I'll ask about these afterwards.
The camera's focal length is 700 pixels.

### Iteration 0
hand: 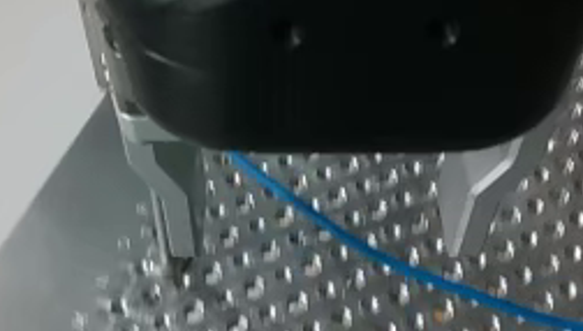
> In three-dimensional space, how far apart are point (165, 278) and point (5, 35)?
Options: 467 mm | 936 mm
936 mm
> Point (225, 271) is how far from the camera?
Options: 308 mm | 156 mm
308 mm
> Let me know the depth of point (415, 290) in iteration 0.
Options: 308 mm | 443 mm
308 mm
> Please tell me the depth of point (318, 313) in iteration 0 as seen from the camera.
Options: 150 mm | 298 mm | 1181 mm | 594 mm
298 mm

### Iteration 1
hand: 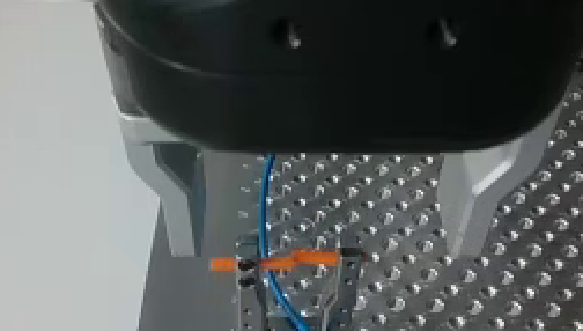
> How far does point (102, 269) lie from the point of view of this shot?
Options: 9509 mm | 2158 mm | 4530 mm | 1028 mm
1028 mm
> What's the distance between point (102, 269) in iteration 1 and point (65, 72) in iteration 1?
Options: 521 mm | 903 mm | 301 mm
521 mm
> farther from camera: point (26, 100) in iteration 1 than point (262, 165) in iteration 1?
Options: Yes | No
Yes
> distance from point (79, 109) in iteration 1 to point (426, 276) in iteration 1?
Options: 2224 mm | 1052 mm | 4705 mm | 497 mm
1052 mm
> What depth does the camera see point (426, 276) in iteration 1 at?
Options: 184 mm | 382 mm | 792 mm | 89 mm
382 mm
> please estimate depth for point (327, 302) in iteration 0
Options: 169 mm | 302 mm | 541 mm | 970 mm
302 mm
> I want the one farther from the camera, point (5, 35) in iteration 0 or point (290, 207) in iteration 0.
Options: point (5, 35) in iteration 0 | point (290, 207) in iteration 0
point (5, 35) in iteration 0
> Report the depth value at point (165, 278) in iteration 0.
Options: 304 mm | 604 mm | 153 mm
304 mm
